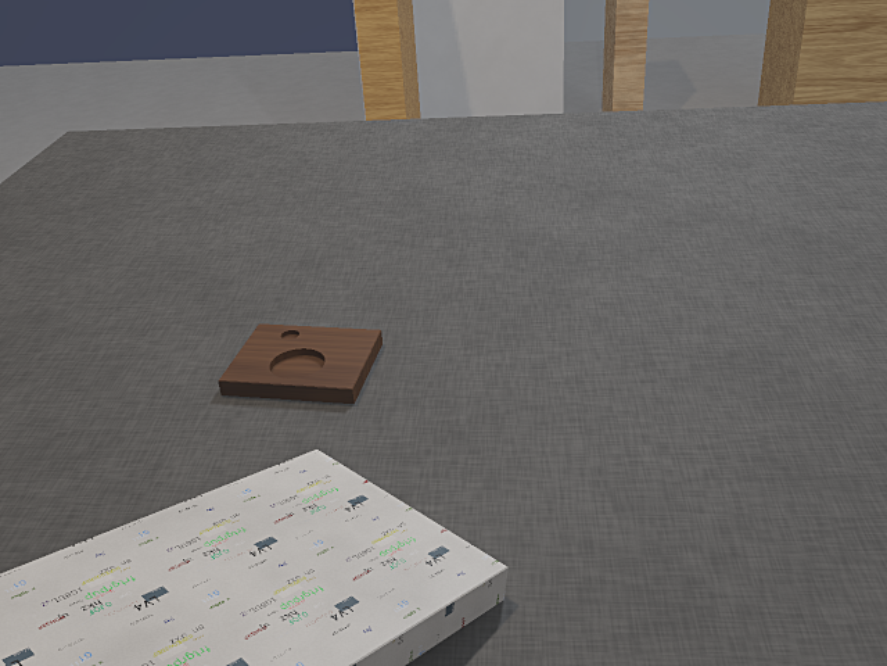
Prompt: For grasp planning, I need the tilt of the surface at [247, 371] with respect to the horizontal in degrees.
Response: 0

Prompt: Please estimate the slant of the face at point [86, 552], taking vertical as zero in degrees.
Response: 78

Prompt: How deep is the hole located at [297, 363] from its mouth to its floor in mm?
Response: 5

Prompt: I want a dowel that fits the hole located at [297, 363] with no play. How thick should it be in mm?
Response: 33

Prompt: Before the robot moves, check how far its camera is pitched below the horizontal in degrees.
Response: 31

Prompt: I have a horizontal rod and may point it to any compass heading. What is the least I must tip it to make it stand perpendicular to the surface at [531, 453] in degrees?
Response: 90

